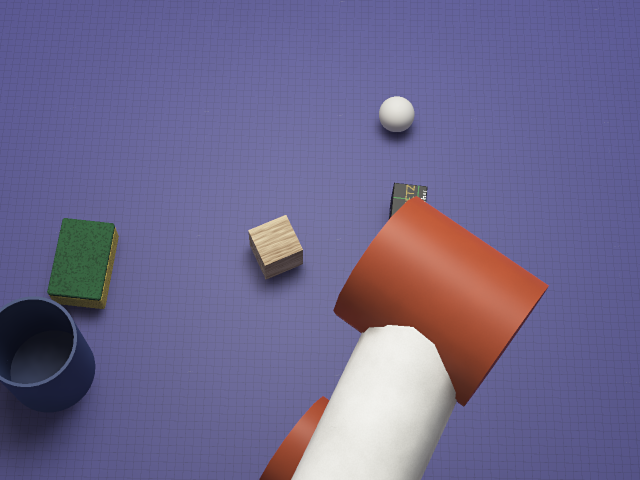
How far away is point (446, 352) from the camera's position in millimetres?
706

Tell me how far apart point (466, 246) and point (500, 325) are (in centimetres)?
5.9

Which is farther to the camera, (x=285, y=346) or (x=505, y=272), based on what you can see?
(x=285, y=346)

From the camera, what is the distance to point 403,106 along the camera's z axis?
1224 millimetres

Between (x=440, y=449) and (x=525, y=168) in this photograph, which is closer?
(x=440, y=449)

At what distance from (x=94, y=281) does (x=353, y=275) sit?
19.60 inches

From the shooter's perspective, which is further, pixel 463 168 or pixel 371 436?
pixel 463 168

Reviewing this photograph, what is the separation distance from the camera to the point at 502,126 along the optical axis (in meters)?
1.262

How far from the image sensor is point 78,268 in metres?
1.151

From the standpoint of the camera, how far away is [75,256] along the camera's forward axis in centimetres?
115.6

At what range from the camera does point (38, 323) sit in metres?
1.130

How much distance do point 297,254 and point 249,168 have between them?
132mm

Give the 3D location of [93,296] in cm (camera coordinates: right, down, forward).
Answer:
(-23.2, 5.8, 114.0)

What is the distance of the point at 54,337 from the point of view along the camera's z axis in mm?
1155

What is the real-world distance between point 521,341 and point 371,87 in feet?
1.108

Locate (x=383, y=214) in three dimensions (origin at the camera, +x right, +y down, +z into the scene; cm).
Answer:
(6.9, -2.8, 121.8)

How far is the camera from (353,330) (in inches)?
46.02

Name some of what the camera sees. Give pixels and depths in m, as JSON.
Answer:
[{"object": "ball", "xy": [396, 114], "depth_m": 1.222}]
